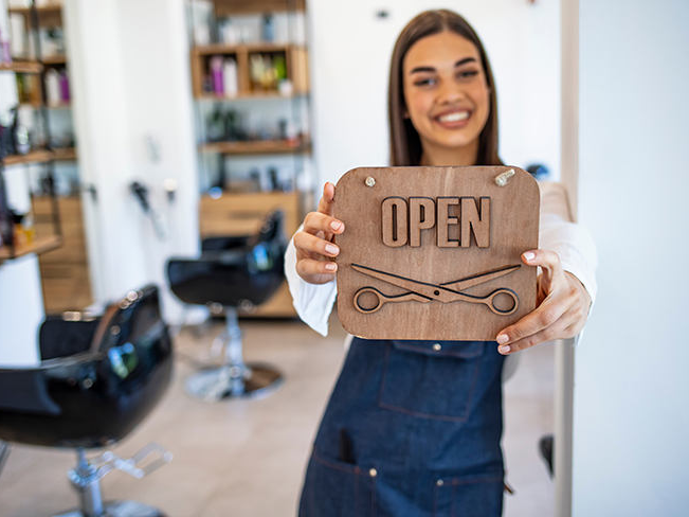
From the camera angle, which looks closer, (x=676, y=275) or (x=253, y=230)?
(x=676, y=275)

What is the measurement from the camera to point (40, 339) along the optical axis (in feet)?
7.98

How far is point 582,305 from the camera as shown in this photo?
0.87 m

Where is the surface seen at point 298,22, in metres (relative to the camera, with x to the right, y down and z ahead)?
(-0.32, -1.65, 4.53)

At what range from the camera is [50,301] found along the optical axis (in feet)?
12.9

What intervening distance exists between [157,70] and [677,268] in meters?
3.93

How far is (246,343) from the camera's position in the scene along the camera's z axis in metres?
4.36

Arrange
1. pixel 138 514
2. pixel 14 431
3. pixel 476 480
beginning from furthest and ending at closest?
pixel 138 514, pixel 14 431, pixel 476 480

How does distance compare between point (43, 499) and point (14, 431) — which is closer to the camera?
point (14, 431)

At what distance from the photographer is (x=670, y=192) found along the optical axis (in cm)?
103

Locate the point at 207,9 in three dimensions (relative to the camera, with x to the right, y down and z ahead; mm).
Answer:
(-985, -1798, 4649)

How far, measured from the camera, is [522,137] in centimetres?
406

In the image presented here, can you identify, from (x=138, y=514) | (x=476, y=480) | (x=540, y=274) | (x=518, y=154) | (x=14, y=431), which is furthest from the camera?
(x=518, y=154)

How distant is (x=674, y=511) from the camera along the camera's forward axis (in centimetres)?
112

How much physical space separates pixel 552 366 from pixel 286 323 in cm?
190

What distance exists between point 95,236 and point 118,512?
2179 mm

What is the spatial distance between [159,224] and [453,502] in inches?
143

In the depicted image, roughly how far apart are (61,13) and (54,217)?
1241 millimetres

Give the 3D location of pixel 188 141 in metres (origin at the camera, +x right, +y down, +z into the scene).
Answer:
(-1.08, -0.81, 4.46)

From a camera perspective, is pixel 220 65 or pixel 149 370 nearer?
pixel 149 370

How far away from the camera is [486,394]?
49.9 inches

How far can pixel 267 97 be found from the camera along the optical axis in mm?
4531

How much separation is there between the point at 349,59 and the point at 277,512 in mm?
2933
